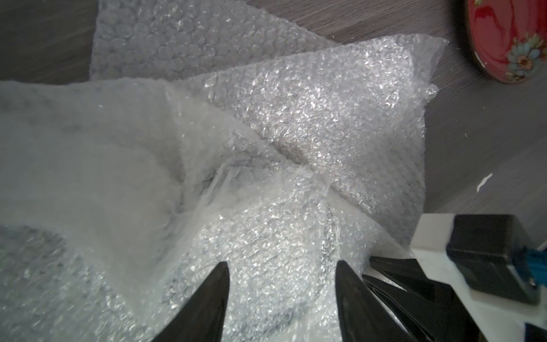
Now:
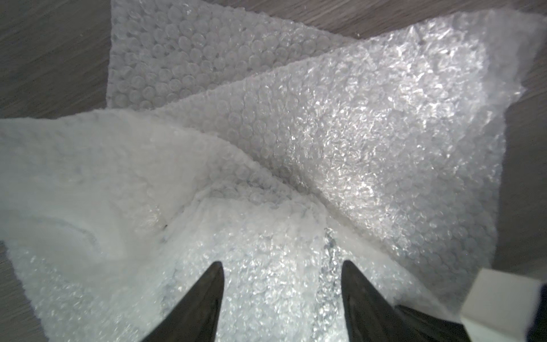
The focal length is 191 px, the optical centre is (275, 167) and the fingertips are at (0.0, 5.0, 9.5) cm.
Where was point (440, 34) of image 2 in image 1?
[389, 47]
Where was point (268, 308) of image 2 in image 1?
[280, 270]
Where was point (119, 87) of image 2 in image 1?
[110, 60]
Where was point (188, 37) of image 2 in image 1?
[190, 18]
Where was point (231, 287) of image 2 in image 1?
[247, 258]
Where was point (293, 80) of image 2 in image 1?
[296, 68]
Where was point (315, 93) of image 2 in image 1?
[313, 81]
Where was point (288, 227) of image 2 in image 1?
[297, 193]
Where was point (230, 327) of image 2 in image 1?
[243, 297]
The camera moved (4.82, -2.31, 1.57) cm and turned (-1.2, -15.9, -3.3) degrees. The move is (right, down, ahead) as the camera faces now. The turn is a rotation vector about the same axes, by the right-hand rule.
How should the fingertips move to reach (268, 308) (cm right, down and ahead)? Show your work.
Match in image 1: (280, 270)
Lens distortion: small
With the camera's turn undone = (280, 270) rotated by (1.2, 15.9, 3.3) degrees = (328, 271)
Disparity in x = 328 - 268 = 60 px
Pixels from centre = 328 - 275 = 53 px
Depth = (focal length * move right - pixels from centre * move ahead) / disparity = (191 * 4.82 - 53 * 1.57) / 60 = (920.62 - 83.21) / 60 = 837.41 / 60 = 14.0 cm
Right of the camera ≈ -0.5 cm
Down from the camera ≈ 9.7 cm
From the fingertips = (right, down, depth) - fingertips = (-0.5, 9.7, 14.0) - (0.0, 5.0, 9.5) = (-0.5, 4.7, 4.5) cm
Between the fingers? no
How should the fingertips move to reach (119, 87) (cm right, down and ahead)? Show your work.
Match in image 1: (110, 60)
Lens distortion: small
With the camera's turn undone = (110, 60) rotated by (1.2, 15.9, 3.3) degrees = (190, 66)
Disparity in x = 190 - 119 = 71 px
Pixels from centre = 190 - 275 = -85 px
Depth = (focal length * move right - pixels from centre * move ahead) / disparity = (191 * 4.82 - (-85) * 1.57) / 71 = (920.62 - (-133.45)) / 71 = 1054.07 / 71 = 14.8 cm
Right of the camera ≈ -12.1 cm
Down from the camera ≈ -5.8 cm
From the fingertips = (right, down, depth) - fingertips = (-12.1, -5.8, 14.8) - (0.0, 5.0, 9.5) = (-12.1, -10.8, 5.3) cm
Between the fingers? no
